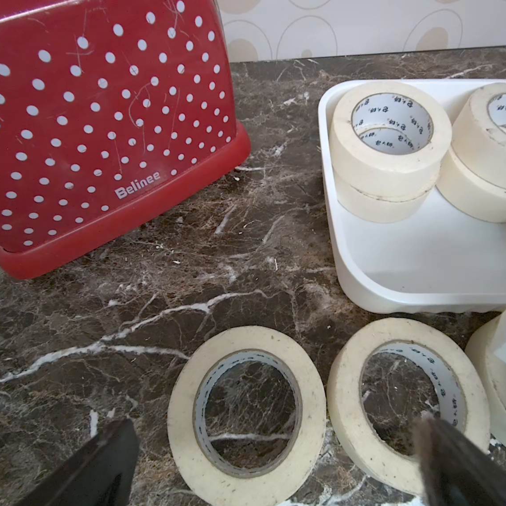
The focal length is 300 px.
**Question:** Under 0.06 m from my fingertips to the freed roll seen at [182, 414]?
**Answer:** no

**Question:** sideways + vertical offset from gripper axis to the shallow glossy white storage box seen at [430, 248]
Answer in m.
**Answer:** right by 0.166 m; down by 0.042 m

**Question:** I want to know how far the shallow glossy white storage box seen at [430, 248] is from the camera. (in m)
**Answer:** around 0.323 m

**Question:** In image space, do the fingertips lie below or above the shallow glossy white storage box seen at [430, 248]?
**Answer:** below

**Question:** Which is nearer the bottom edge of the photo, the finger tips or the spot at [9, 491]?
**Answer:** the spot at [9, 491]

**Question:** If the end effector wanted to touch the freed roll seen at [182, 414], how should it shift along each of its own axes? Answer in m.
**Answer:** left by 0.069 m; down by 0.099 m; forward by 0.085 m

